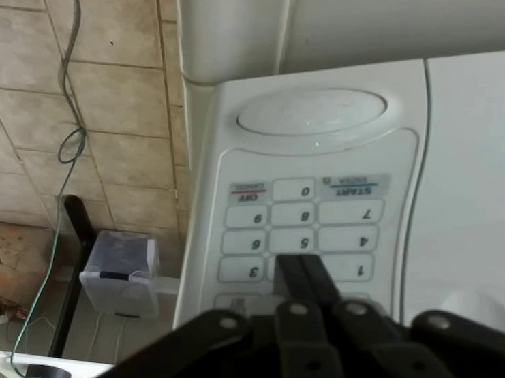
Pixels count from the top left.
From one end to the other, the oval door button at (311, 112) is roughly 64 mm.
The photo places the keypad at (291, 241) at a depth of 194 mm.
